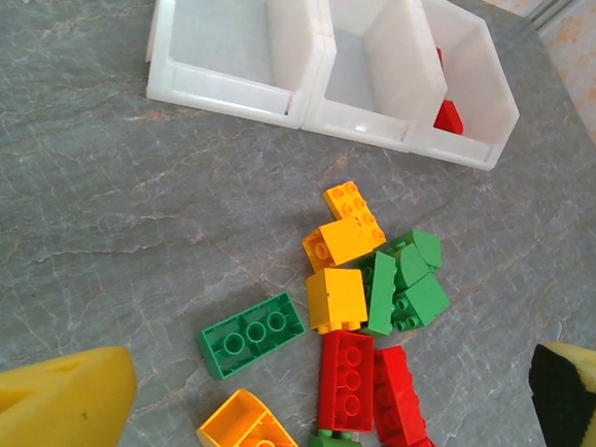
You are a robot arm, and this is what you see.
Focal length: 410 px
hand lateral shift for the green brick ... Left 5 centimeters
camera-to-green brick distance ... 27 centimeters
